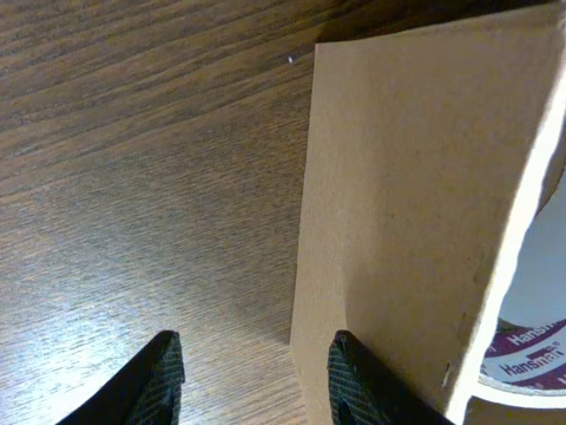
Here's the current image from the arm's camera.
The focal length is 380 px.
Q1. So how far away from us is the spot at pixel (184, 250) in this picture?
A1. 15.6 centimetres.

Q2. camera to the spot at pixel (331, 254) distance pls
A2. 12.7 centimetres.

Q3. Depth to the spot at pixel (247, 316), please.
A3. 17.4 centimetres.

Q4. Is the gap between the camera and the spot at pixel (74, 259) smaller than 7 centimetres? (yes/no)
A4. No.

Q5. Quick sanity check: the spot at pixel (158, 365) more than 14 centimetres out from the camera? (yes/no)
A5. No.

